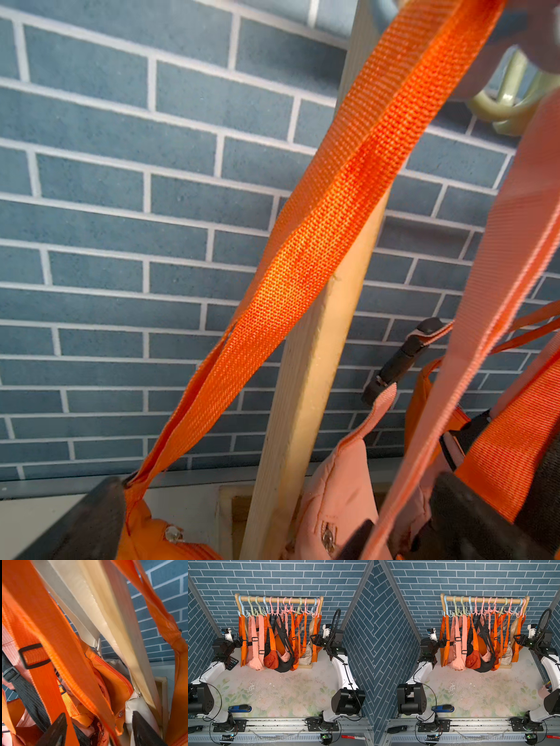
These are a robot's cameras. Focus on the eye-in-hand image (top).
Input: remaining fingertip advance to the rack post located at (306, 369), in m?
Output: 0.064 m
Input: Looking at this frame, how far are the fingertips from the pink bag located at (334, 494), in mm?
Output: 167 mm
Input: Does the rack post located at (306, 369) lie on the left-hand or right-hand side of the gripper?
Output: right
